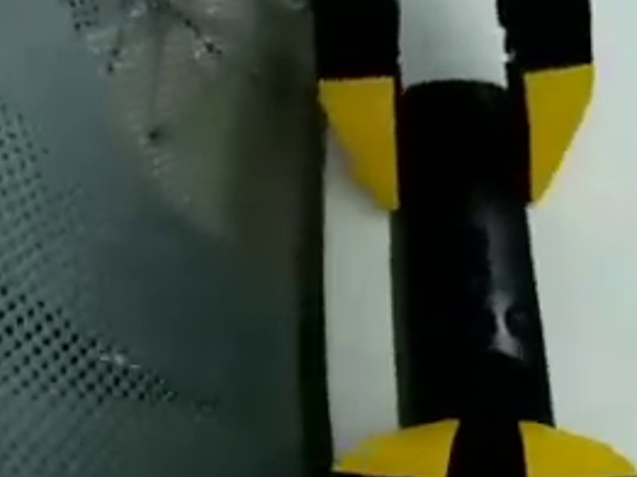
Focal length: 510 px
Operator: Depth estimate for point 341,320, please. Reply in plain English.
Robot: Looks like 16.0 cm.
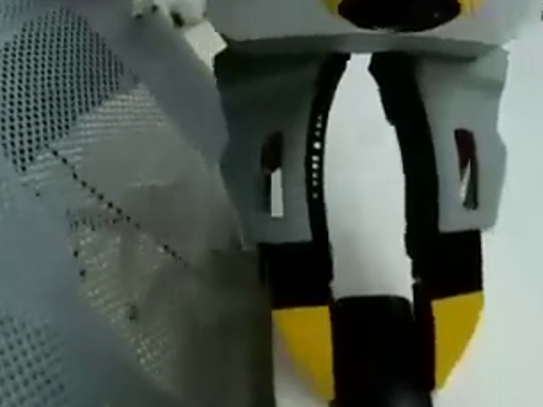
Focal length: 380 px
Operator: Depth estimate for point 300,139, please. Reply in plain English.
Robot: Looks like 11.2 cm.
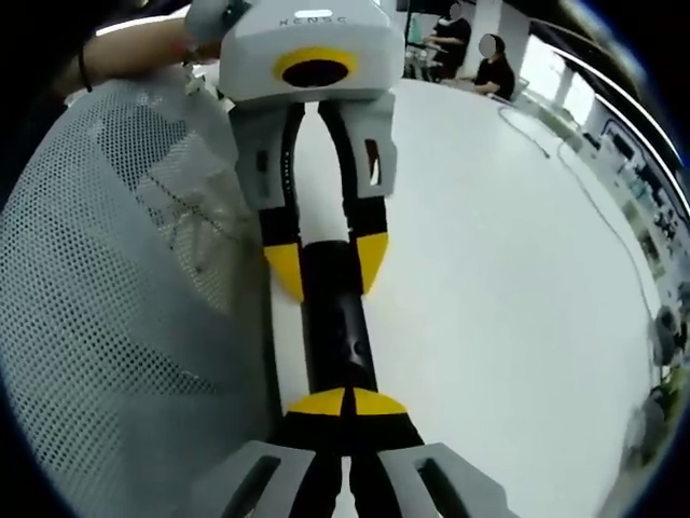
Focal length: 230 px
Operator: Depth estimate for point 427,362, please. Reply in plain English.
Robot: Looks like 14.4 cm.
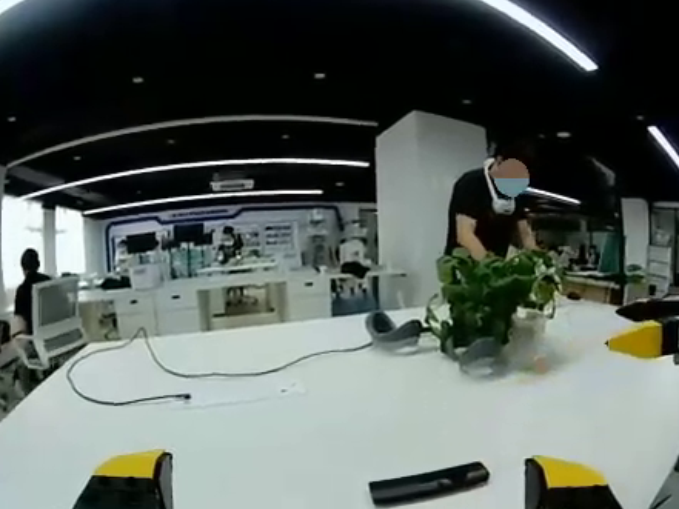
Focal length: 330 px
Operator: Depth estimate for point 470,154, please. Reply in plain English.
Robot: Looks like 324.8 cm.
